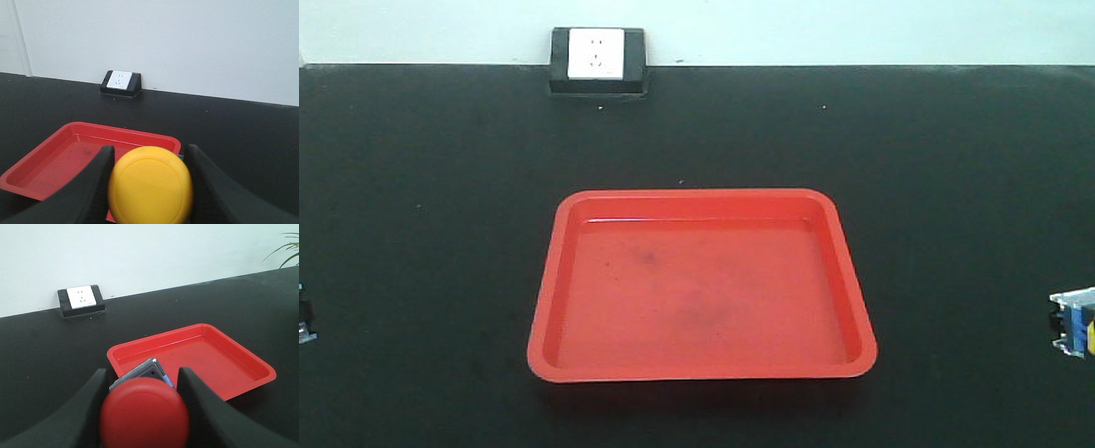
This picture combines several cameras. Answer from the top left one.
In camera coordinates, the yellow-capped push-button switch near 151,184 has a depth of 4 inches.
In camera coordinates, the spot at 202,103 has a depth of 33 inches.
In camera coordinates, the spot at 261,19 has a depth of 29 inches.
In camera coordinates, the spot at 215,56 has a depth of 32 inches.
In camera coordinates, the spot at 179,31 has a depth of 32 inches.
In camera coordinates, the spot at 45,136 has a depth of 26 inches.
